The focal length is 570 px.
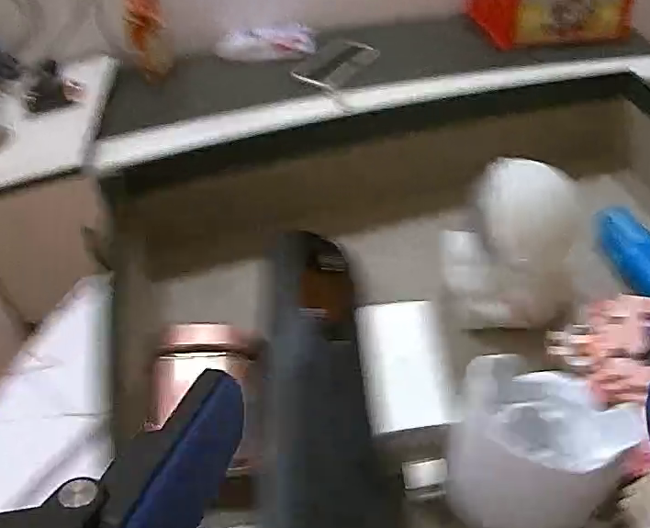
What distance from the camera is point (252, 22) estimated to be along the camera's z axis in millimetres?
1137

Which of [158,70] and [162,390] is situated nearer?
[162,390]

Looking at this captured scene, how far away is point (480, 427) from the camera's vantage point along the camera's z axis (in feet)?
0.484

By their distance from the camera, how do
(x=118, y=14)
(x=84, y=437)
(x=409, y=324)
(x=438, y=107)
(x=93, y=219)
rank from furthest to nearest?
(x=118, y=14) > (x=93, y=219) > (x=438, y=107) > (x=84, y=437) > (x=409, y=324)

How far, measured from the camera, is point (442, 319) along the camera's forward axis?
0.769ft

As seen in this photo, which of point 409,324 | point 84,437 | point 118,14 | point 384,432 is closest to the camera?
point 384,432

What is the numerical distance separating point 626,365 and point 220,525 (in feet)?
0.488

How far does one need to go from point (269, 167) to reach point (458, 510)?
17.3 cm

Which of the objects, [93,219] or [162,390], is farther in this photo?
[93,219]

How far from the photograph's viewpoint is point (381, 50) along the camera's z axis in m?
1.068

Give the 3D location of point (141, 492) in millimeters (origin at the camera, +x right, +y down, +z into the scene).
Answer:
(-29, 35, 79)

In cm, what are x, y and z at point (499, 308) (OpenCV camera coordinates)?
(6.9, 1.8, 21.8)

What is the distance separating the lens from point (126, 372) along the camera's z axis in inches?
6.86

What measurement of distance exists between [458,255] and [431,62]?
0.895 meters

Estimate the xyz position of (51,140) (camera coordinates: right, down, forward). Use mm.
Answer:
(-493, -204, 906)

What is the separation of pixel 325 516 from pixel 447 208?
179 mm

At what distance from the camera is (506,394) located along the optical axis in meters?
0.155

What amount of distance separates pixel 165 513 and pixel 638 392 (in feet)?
0.547

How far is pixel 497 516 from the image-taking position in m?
0.150

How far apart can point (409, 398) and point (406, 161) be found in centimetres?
14.6

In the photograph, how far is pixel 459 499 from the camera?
0.535ft

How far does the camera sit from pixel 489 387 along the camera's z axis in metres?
0.155

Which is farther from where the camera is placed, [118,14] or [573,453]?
[118,14]
